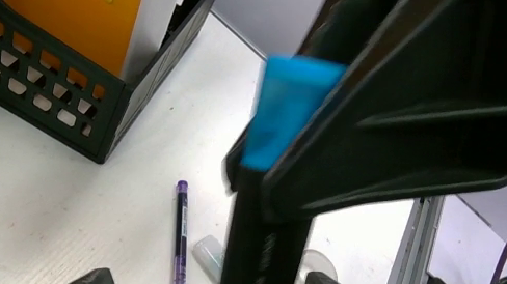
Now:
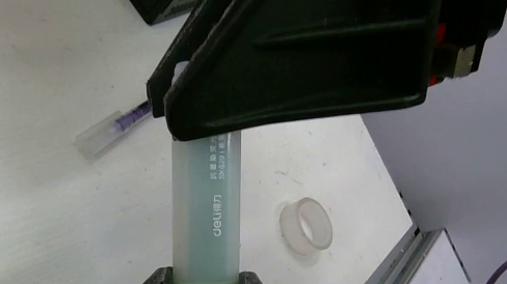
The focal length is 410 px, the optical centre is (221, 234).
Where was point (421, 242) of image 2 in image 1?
[428, 211]
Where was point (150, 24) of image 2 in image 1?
[101, 163]
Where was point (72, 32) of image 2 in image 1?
[40, 218]
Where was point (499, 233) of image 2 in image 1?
hidden
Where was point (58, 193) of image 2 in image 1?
out of view
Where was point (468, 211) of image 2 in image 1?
hidden
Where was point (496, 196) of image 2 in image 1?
hidden
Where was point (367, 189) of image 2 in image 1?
hidden
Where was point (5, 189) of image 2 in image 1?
out of view
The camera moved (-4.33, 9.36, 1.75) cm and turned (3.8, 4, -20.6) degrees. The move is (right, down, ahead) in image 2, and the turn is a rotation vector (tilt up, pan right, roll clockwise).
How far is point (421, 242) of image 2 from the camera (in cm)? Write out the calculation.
In image 1: (428, 211)
Lens distortion: small
Corrected for the turn = (428, 211) rotated by (-3.8, -4, 20.6) degrees = (385, 305)
Parallax in y = 305 − 242 = 63 px
Pixels from centre = 305 − 234 = 71 px
Depth = (focal length × move down − pixels from centre × move ahead) / parallax = (410 × 9.36 − 71 × 1.75) / 63 = (3837.6 − 124.25) / 63 = 3713.35 / 63 = 58.9 cm
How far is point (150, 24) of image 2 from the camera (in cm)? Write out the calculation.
In image 1: (101, 163)
Lens distortion: small
Corrected for the turn = (101, 163) rotated by (-3.8, -4, 20.6) degrees = (100, 146)
Parallax in y = 146 − 24 = 122 px
Pixels from centre = 146 − 234 = -88 px
Depth = (focal length × move down − pixels from centre × move ahead) / parallax = (410 × 9.36 − (-88) × 1.75) / 122 = (3837.6 − (-154)) / 122 = 3991.6 / 122 = 32.7 cm
